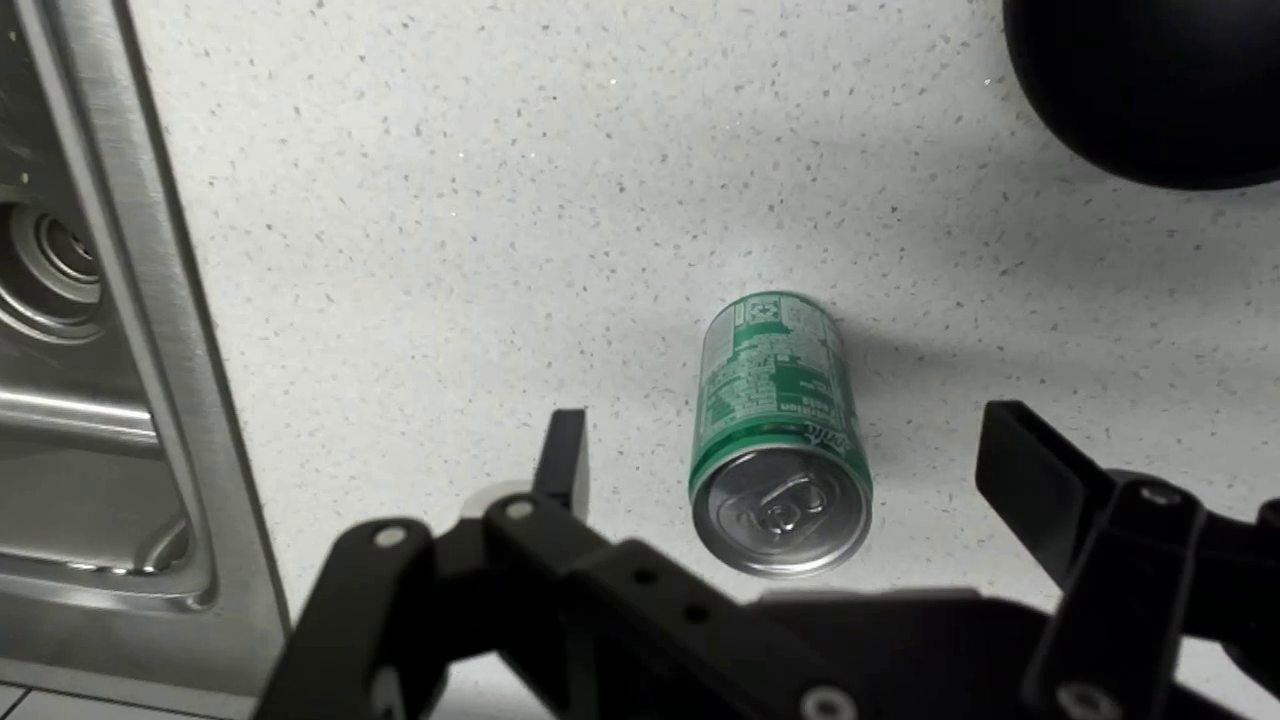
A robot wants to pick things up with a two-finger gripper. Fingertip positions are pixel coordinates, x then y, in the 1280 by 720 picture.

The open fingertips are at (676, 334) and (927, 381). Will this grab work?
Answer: No

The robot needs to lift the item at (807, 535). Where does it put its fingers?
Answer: [[665, 460], [896, 450]]

